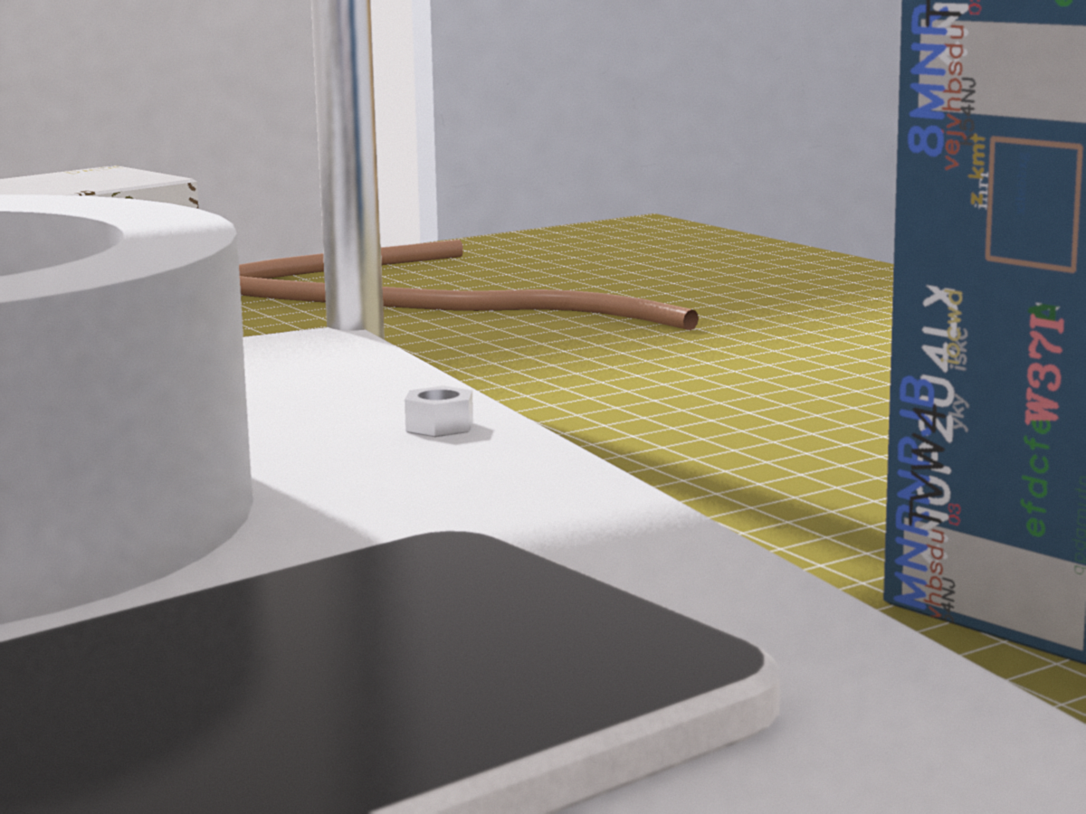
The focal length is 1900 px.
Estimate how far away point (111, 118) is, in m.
0.876
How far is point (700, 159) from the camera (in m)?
1.716
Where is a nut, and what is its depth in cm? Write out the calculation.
Location: (439, 411)
Edges: (404, 411), (472, 411)
Size in pixels = 472 - 404 = 68 px
Actual size: about 1.3 cm
Depth = focal length * actual size / size in pixels = 1900 * 1.3 / 68 = 36.3 cm
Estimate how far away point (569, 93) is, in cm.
162.5
